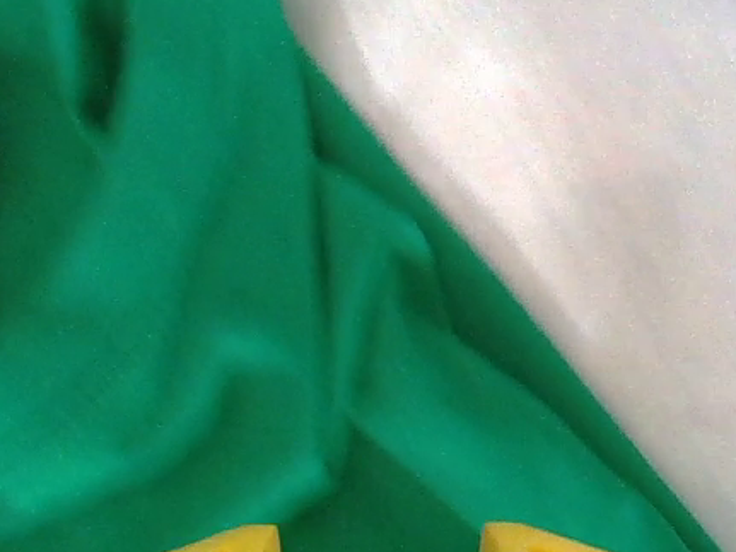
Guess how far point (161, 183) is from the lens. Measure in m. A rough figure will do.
0.14 m
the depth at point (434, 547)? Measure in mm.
138 mm
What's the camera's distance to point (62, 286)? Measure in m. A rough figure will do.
0.14 m
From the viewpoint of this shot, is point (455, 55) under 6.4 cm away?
No
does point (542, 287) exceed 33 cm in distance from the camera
No
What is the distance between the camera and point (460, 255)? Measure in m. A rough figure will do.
0.15 m
